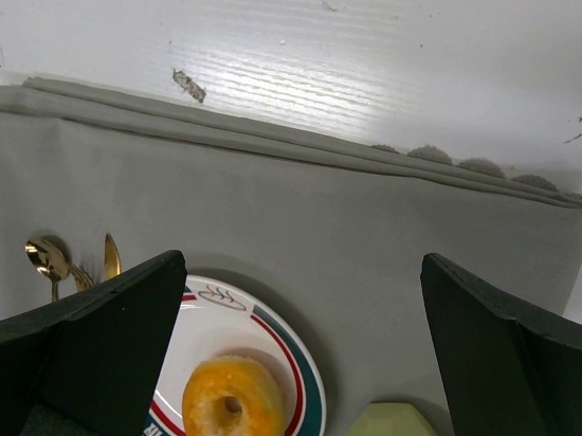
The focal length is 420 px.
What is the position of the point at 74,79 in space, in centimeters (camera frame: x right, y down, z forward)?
(-17.2, -11.0, 33.7)

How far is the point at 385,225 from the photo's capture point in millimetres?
273

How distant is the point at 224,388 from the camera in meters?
0.314

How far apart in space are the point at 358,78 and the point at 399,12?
0.153ft

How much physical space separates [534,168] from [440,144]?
0.059m

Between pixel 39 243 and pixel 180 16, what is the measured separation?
0.232 metres

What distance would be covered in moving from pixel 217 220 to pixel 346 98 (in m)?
0.130

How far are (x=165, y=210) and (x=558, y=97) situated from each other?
0.281m

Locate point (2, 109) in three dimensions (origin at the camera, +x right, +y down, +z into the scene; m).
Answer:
(-0.234, -0.088, 0.347)

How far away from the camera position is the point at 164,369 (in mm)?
376

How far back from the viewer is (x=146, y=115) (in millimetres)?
312

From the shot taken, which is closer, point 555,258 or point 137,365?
point 137,365

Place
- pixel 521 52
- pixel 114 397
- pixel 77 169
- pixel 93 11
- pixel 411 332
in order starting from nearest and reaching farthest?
pixel 114 397 → pixel 521 52 → pixel 411 332 → pixel 93 11 → pixel 77 169

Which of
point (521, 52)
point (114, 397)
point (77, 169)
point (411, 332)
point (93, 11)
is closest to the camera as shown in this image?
point (114, 397)

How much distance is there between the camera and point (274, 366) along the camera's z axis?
33.7 centimetres

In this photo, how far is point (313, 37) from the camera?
0.268m

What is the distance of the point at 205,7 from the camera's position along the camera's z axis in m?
0.286

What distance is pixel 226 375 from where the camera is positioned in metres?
0.314

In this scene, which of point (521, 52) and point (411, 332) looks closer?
point (521, 52)

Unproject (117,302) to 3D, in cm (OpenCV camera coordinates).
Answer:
(-4.2, 2.1, 10.5)

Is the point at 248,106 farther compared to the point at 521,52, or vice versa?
the point at 248,106

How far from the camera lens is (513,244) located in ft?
0.804

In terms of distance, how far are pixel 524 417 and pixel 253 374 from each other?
0.265 m
